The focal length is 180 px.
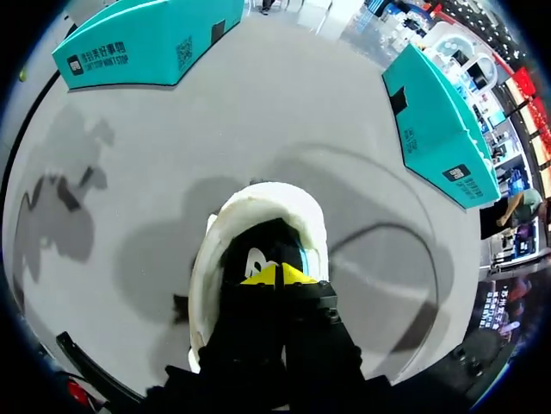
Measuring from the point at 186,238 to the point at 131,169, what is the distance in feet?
0.357

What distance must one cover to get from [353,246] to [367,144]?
0.518 feet

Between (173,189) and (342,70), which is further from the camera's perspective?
(342,70)

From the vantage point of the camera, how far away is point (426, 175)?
26.5 centimetres

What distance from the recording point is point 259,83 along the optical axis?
233mm

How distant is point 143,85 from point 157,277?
276 mm

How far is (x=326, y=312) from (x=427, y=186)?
36.2 centimetres

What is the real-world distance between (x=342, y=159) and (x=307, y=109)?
0.088 metres

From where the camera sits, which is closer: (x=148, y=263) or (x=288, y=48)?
(x=148, y=263)

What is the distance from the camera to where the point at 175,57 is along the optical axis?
0.158 meters

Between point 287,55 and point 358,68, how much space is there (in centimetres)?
19.0

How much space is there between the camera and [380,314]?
0.190 metres

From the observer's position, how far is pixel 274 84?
239 millimetres

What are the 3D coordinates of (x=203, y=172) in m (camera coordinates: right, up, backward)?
(-0.079, 0.028, -0.182)

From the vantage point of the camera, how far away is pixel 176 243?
158 mm

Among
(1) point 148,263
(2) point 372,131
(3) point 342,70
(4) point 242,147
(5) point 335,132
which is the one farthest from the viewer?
(3) point 342,70

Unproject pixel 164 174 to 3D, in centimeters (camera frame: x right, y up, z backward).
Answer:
(-12.4, 2.7, -17.0)

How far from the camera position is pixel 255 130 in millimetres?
209

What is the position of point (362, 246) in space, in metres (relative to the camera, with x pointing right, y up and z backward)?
(0.106, -0.059, -0.207)

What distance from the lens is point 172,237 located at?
158mm

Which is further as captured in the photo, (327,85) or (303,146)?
(327,85)

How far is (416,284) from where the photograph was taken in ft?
0.715

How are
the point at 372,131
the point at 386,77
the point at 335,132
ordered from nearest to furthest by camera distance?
the point at 335,132 < the point at 372,131 < the point at 386,77
